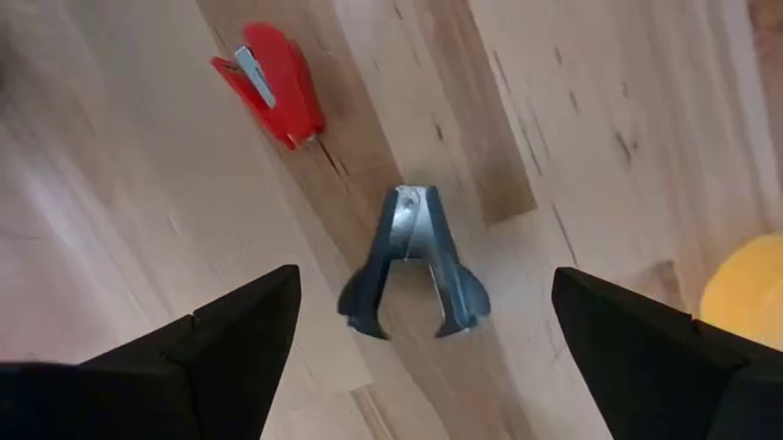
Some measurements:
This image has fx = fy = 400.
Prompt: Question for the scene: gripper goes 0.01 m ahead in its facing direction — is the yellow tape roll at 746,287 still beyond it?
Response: Yep

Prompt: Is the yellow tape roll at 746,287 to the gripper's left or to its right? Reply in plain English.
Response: To grasp the yellow tape roll at 746,287, the jaws have to slide right.

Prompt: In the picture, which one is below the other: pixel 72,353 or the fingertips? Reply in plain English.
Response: Pixel 72,353 appears below the fingertips in the picture.

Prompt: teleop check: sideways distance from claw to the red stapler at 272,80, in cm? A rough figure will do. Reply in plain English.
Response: In the left-right direction, the red stapler at 272,80 is displaced from the claw by 5 cm left.

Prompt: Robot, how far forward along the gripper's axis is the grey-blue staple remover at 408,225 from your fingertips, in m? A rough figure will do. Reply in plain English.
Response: Along where the gripper points, the separation between its tips and the grey-blue staple remover at 408,225 is 0.04 m.

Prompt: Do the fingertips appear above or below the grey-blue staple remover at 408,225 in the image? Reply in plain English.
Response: The fingertips appear below the grey-blue staple remover at 408,225 in the image.

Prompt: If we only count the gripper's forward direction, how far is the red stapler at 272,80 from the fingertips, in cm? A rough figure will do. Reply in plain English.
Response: The along-axis distance from the fingertips to the red stapler at 272,80 works out to 4 cm.

